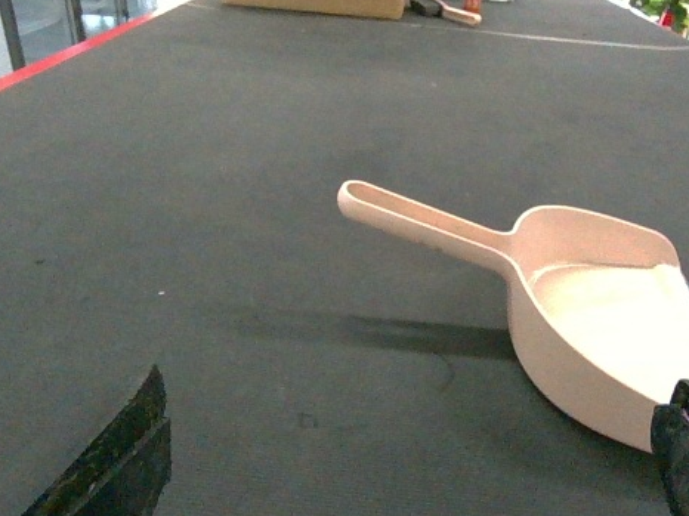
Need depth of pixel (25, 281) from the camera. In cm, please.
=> roughly 45.3 centimeters
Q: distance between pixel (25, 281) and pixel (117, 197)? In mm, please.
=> roughly 146 millimeters
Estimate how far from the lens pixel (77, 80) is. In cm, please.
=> roughly 88.8 centimeters
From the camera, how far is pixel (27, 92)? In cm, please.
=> roughly 82.9 centimeters
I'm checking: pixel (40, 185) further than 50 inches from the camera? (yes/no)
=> no
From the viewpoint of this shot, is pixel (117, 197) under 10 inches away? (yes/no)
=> no
